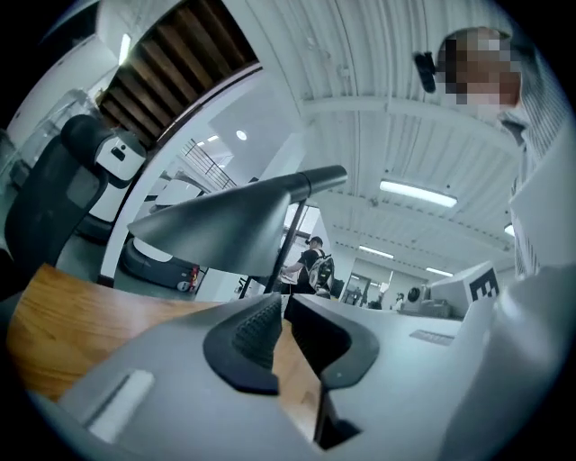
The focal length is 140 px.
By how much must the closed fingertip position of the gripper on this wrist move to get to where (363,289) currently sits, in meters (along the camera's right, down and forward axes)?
(3.087, 2.461, 4.849)

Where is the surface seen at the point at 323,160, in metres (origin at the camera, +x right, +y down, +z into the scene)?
(0.648, -1.264, 2.318)

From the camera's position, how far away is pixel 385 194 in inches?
90.38

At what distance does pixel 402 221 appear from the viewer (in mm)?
2658

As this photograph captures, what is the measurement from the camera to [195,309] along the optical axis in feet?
1.399

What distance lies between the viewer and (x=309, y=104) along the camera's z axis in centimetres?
131.8

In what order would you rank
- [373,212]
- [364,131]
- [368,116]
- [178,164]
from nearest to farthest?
1. [368,116]
2. [364,131]
3. [373,212]
4. [178,164]

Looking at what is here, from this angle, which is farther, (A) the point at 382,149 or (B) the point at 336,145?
(B) the point at 336,145

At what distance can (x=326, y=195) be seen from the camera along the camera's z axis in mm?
3174

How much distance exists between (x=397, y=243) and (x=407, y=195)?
7.550 ft

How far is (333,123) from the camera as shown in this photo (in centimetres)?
158.1

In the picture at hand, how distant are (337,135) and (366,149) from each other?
0.488 metres

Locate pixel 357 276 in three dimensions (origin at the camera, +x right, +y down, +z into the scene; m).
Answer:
(2.912, 2.018, 5.188)

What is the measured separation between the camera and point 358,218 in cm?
352.6

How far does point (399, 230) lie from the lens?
305.0cm

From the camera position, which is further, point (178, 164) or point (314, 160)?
point (178, 164)

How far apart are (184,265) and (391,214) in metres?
3.567

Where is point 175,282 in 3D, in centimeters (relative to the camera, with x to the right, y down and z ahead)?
(-113.6, 53.5, 107.9)

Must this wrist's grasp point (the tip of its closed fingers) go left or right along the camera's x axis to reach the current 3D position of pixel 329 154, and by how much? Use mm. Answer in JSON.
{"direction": "right", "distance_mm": 708}

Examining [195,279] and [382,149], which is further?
[382,149]

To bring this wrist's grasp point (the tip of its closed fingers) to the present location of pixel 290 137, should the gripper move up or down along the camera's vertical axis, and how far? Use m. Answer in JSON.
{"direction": "up", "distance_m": 1.314}

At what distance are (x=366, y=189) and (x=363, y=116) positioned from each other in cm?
147.5

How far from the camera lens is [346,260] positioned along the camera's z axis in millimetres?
5089

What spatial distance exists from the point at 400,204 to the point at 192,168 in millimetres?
7834

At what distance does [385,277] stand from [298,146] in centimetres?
597.1

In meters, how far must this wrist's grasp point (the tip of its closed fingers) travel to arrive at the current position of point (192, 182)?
1.479

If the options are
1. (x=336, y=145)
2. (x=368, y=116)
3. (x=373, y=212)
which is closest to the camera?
(x=368, y=116)
